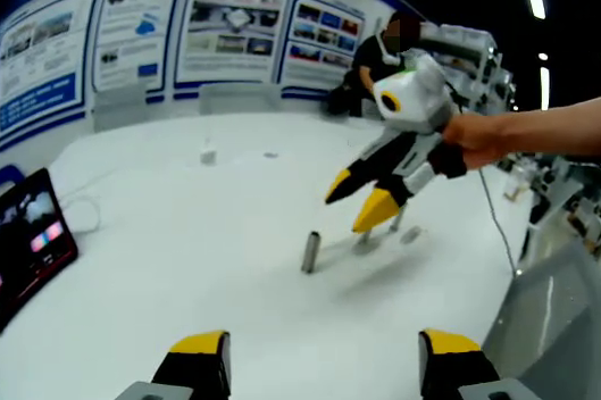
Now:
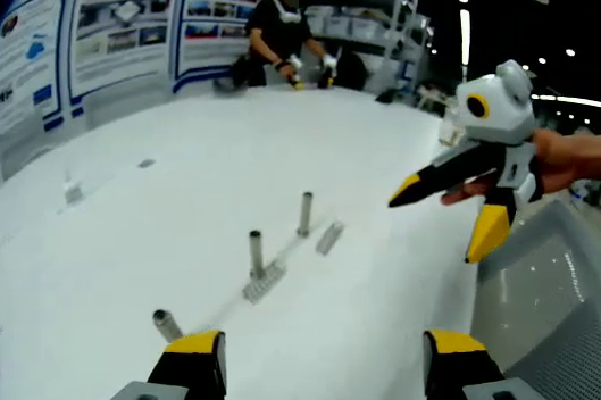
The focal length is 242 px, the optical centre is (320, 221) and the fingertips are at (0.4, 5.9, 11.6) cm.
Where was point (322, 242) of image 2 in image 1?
[405, 236]
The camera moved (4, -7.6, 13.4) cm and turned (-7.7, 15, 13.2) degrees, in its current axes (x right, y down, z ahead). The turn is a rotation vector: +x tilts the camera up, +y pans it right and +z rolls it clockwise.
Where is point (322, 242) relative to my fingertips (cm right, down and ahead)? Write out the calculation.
Same point in image 1: (405, 236)
Lens distortion: small
Without the rotation = (405, 236) rotated by (7.7, -15, -13.2) degrees = (337, 192)
Parallax in y = 192 − 242 = -50 px
Pixels from centre = 192 − 221 = -29 px
Depth = (focal length × move down − pixels from centre × move ahead) / parallax = (242 × (-7.6) − (-29) × 13.4) / (-50) = (-1839.2 − (-388.6)) / (-50) = -1450.6 / (-50) = 29.0 cm
Right of the camera = (x − centre x) × depth / focal length = (322 − 320) × 29.0 / 242 = 0.2 cm
Down from the camera = (y − centre y) × depth / focal length = (242 − 221) × 29.0 / 242 = 2.5 cm
From the fingertips = (right, down, depth) − fingertips = (0.2, 2.5, 29.0) − (0.4, 5.9, 11.6) = (-0.2, -3.4, 17.4) cm
Between the fingers? no
